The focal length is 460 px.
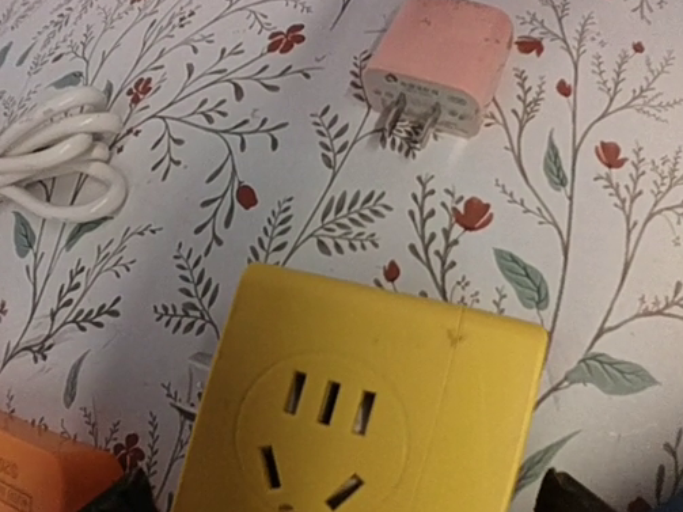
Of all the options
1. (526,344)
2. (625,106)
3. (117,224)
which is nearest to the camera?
(526,344)

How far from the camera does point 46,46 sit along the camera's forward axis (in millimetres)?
246

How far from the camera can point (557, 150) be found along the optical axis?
0.146 m

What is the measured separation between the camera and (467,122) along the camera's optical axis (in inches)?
5.77

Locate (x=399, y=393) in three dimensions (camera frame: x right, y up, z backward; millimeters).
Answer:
(10, -23, -74)

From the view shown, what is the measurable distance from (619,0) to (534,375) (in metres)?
0.191

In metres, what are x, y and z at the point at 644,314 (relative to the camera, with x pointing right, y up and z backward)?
(0.093, -0.017, -0.121)

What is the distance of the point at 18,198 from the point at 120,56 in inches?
3.80

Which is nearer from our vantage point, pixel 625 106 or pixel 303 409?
pixel 303 409

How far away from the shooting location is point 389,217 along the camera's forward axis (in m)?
0.150

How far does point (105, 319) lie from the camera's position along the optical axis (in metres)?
0.161

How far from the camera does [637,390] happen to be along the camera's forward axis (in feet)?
0.375

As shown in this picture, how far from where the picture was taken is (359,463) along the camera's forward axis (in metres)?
0.071

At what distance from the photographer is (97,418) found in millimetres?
148

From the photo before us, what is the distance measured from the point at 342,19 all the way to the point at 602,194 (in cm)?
13.1

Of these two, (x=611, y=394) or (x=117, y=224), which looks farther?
(x=117, y=224)

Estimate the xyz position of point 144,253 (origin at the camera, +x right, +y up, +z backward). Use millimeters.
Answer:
(-75, 1, -167)

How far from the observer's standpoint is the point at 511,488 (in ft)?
0.214

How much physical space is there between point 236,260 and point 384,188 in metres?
0.056

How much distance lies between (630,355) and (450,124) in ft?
0.313

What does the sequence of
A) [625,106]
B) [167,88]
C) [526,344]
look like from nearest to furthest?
[526,344], [625,106], [167,88]

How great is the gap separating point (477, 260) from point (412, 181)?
0.114 feet

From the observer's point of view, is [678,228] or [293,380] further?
[678,228]
